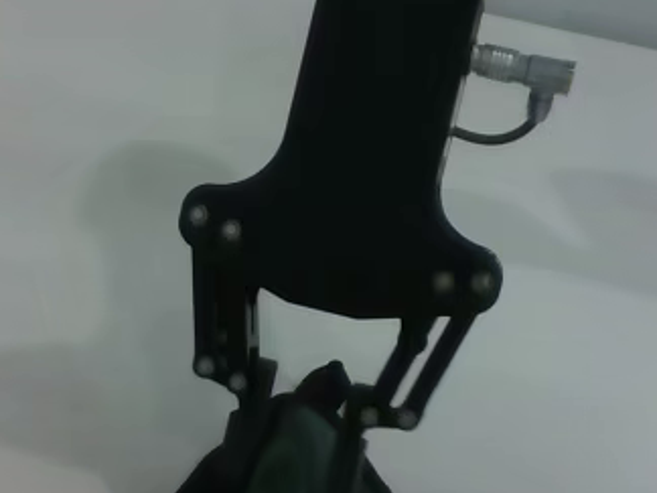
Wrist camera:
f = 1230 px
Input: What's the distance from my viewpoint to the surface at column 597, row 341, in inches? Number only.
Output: 20.1
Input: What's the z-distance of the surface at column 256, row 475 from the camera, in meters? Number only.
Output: 0.358
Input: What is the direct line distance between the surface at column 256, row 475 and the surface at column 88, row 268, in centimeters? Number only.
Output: 16.0
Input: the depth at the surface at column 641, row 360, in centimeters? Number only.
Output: 50.4
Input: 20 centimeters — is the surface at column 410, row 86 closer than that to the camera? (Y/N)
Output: N.
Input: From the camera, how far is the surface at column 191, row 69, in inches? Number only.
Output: 26.5
